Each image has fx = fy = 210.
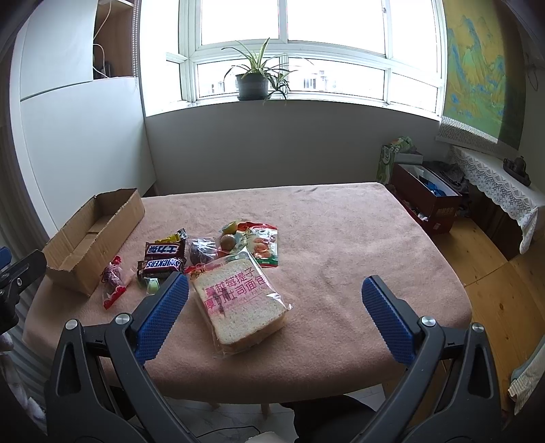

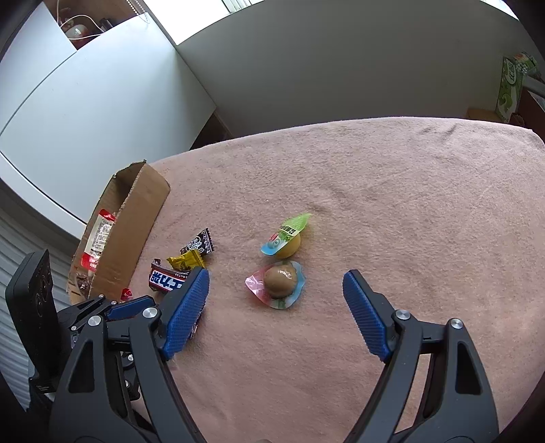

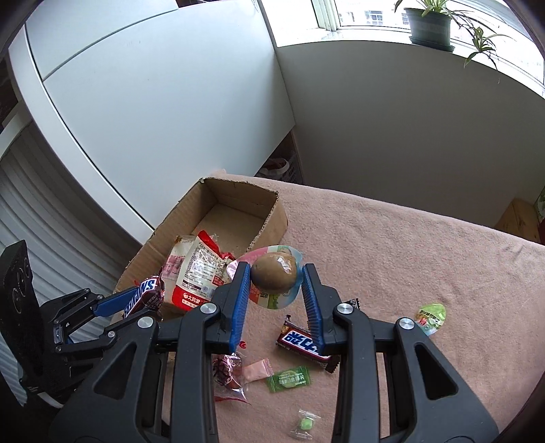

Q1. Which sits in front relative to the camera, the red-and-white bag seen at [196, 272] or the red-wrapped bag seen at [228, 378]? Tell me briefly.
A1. The red-wrapped bag.

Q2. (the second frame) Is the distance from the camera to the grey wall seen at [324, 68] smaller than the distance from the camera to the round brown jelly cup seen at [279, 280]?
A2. No.

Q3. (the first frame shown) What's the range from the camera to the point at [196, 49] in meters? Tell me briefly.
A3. Close to 1.113 m.

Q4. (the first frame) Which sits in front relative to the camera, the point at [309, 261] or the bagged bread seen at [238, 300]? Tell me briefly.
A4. The bagged bread seen at [238, 300] is nearer.

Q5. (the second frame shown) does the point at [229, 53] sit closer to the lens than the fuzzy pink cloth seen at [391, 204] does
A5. No.

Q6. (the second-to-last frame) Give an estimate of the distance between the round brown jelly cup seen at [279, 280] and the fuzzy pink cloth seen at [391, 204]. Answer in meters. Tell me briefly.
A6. Just about 0.113 m.

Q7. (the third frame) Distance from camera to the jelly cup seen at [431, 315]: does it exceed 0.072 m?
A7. Yes.

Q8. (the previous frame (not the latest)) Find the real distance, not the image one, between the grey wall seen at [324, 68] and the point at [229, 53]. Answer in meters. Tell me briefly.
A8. Close to 0.308 m.

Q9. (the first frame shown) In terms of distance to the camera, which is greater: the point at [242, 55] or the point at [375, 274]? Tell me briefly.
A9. The point at [242, 55].

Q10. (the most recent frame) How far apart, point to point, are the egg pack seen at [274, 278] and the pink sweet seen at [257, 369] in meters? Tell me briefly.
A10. The distance is about 0.161 m.

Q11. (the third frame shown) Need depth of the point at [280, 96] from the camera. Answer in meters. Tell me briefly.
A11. Approximately 0.634 m.

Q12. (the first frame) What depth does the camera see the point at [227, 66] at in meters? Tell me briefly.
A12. The point at [227, 66] sits about 1.276 m away.

